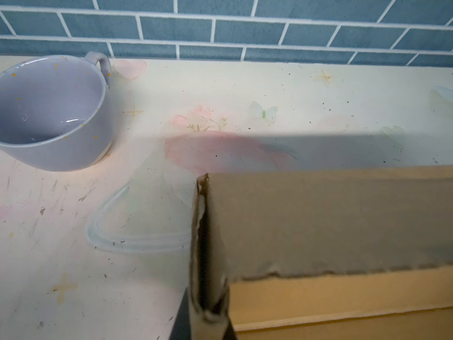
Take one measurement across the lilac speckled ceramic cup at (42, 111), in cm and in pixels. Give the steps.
Physical span ≈ 12.4 cm
Edge pixels: (38, 57), (48, 170)
Apparent span = √((48 − 38)² + (170 − 57)²) = 113 px
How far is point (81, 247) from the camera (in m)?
0.20
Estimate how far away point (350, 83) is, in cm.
36.1
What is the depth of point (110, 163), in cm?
25.0
